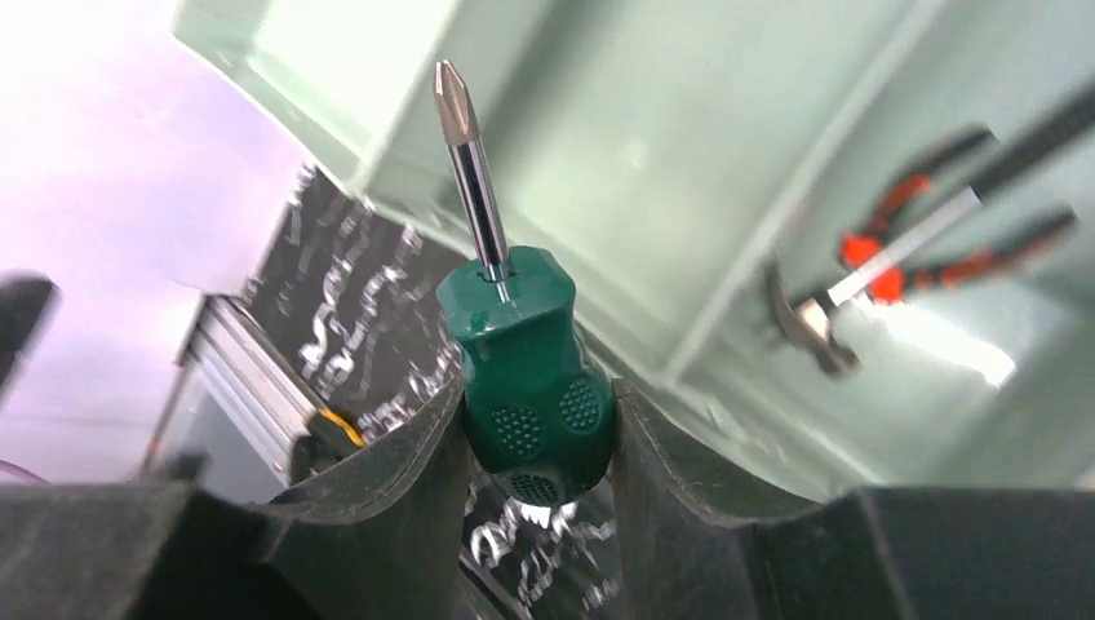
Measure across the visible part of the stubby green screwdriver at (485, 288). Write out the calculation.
True size ≈ 2.4 cm
Endpoints: (441, 305), (556, 263)
Size in the image = √((556 − 441)² + (305 − 263)²) = 122 px
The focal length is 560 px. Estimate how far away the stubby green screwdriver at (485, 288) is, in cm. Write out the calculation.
Depth = focal length × true size / size in the image = 560 × 2.4 / 122 = 11.0 cm
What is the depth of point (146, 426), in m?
0.658
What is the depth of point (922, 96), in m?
0.322
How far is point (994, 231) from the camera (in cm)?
30.2
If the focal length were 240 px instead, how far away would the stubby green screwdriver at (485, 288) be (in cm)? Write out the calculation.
Depth = focal length × true size / size in the image = 240 × 2.4 / 122 = 4.7 cm
